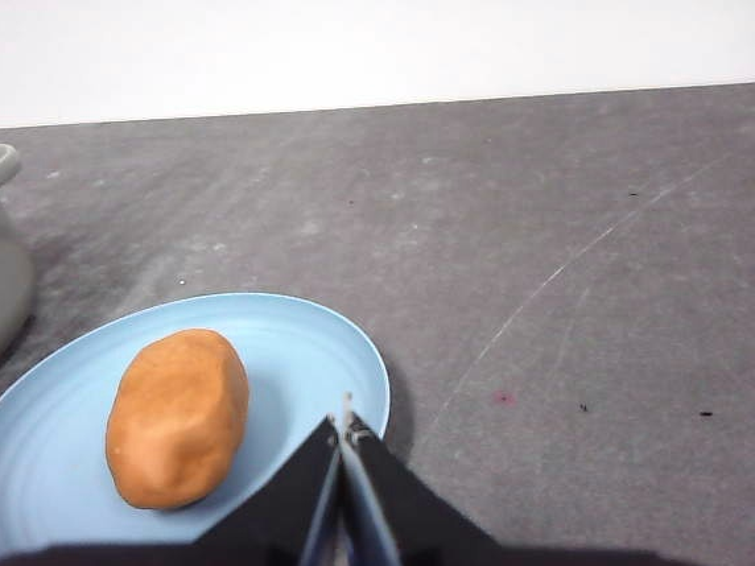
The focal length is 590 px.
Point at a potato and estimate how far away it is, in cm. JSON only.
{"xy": [177, 416], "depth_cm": 23.3}
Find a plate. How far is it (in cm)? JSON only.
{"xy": [41, 434], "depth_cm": 30.4}
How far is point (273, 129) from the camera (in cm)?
72.7
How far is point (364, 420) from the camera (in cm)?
27.5
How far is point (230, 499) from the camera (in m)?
0.26
